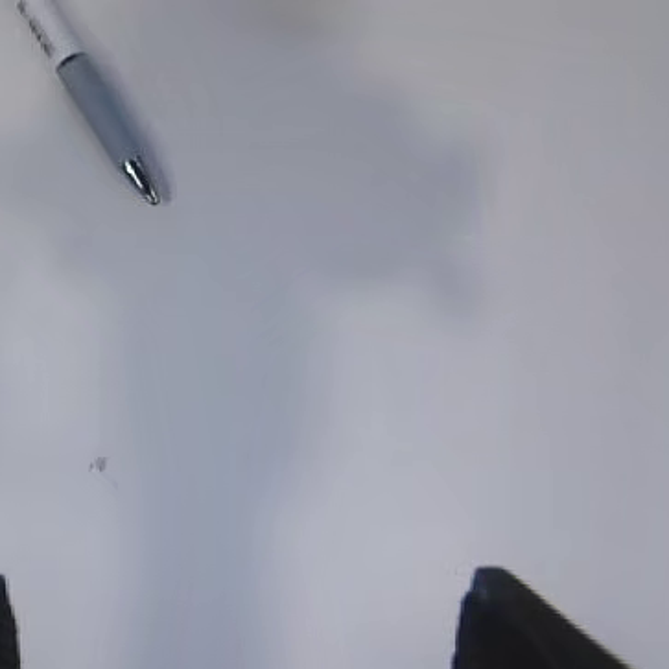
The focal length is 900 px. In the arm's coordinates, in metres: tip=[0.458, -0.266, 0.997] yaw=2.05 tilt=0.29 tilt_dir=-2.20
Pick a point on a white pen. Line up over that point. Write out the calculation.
White pen: pixel (94, 100)
Spot straight below the gripper: (294, 383)
Error right in the picture ≈ -0.068 m
Error up in the picture ≈ 0.096 m
Picture right, in the arm's axes = (cos(yaw), sin(yaw)) = (cos(2.05), sin(2.05)) = (-0.461, 0.887)
Picture up, in the arm's axes = (-sin(yaw), cos(yaw)) = (-0.887, -0.461)
Move = error right · picture right + error up · picture up = -0.068 · (-0.461, 0.887) + 0.096 · (-0.887, -0.461) = (-0.054, -0.105) m
New position = tip + move = (0.458, -0.266) + (-0.054, -0.105) = (0.404, -0.371) m
Distance to move = √((-0.054)² + (-0.105)²) = 0.118 m
Lined up to begin with (within 0.02 m)? 0.118 ≥ 0.02, so no
